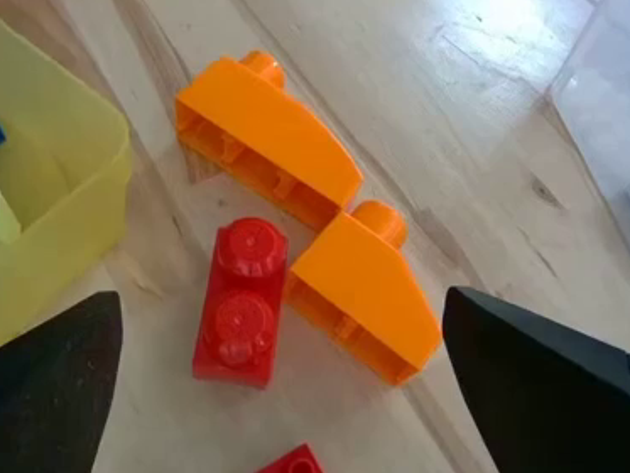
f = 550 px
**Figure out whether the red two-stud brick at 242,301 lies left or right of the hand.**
It's left for the red two-stud brick at 242,301.

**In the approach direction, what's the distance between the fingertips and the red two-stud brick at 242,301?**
Roughly 86 mm ahead of the tips.

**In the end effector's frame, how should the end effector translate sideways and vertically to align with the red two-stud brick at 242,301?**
Move the gripper 11 mm to the left and 42 mm down.

